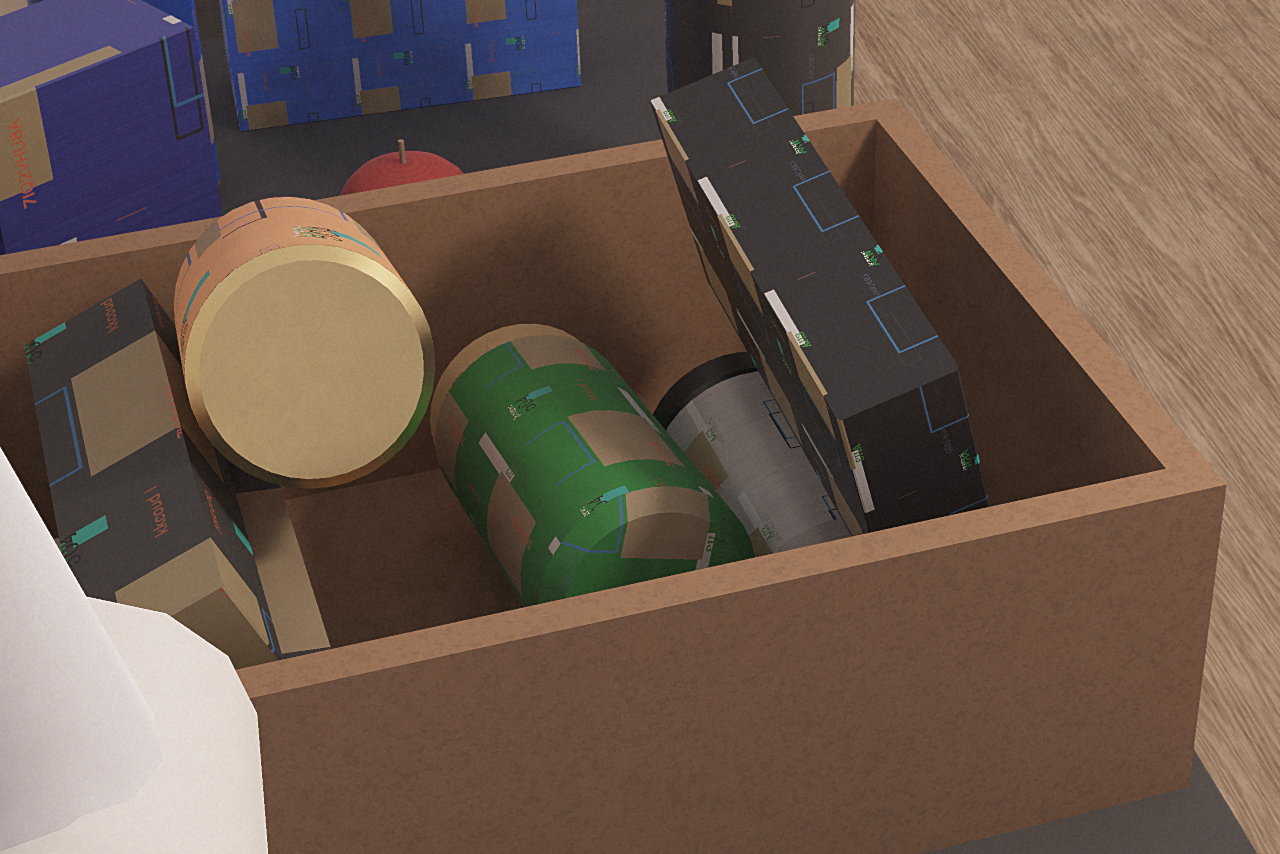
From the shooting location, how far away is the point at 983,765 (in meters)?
0.757

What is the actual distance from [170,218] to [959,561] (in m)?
0.374

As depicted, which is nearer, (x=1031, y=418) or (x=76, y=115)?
(x=1031, y=418)

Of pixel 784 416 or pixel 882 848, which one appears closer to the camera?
pixel 882 848

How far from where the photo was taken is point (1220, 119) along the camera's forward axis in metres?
2.742

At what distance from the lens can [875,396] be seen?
0.707 m

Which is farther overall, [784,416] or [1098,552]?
[784,416]

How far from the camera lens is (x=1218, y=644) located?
201.0cm

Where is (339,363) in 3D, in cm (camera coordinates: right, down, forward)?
(-8.9, -1.9, 73.1)

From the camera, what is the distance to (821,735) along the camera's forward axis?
2.394 ft

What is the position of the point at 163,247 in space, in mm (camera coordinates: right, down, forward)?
(-165, -62, 858)

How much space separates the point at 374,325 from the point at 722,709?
0.499ft

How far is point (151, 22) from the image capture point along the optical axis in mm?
913

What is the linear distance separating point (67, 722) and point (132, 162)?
486 mm

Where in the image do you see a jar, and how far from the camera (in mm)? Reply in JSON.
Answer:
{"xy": [571, 470], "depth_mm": 780}

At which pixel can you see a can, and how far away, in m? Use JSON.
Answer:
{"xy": [300, 344], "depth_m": 0.727}

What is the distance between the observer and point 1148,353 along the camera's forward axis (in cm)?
236.3

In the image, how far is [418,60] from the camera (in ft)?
3.869

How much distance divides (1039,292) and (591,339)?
0.628 ft
